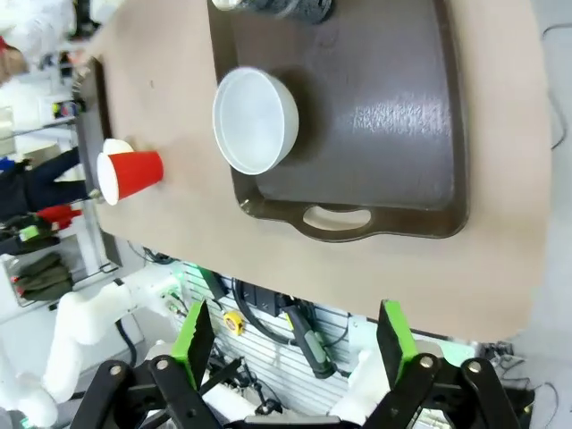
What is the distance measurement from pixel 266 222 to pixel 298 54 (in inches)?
8.80

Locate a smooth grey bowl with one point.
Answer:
(254, 121)

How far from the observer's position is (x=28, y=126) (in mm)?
2848

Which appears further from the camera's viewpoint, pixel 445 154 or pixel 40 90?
pixel 40 90

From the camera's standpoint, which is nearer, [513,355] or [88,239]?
[513,355]

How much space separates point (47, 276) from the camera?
3238 mm

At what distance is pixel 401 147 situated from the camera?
11.21 inches

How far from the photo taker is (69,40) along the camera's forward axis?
205.0 centimetres

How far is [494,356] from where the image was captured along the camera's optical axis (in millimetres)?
1058

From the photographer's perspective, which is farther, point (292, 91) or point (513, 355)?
point (513, 355)

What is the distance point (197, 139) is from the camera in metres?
0.485

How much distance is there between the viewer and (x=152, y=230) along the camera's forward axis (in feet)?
2.305

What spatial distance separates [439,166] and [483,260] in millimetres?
98

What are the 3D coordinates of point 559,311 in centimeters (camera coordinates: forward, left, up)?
(85.2, -97.8, -32.7)

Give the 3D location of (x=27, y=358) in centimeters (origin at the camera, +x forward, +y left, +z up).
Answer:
(302.6, 352.6, -184.2)

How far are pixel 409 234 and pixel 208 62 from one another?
0.355 metres

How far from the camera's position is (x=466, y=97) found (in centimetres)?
23.3

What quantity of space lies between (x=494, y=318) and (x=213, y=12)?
48.4 centimetres
